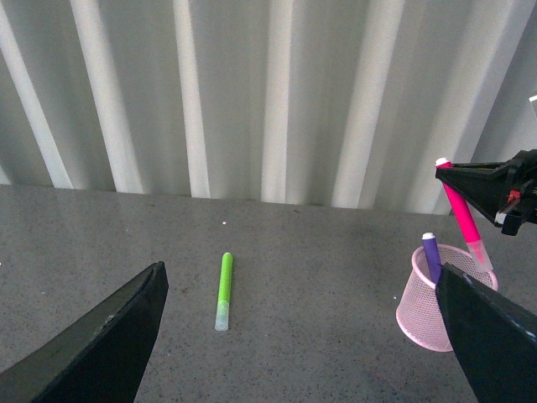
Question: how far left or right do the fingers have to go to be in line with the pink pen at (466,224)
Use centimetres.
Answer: Right by 19.8 cm.

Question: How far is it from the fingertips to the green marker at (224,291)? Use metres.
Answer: 0.368 m.

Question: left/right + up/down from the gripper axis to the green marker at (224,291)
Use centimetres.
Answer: Left by 6.8 cm, down by 25.6 cm.

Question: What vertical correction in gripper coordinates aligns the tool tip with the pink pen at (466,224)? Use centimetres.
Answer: Down by 12.0 cm.

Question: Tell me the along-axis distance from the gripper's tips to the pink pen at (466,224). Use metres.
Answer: 0.212 m.

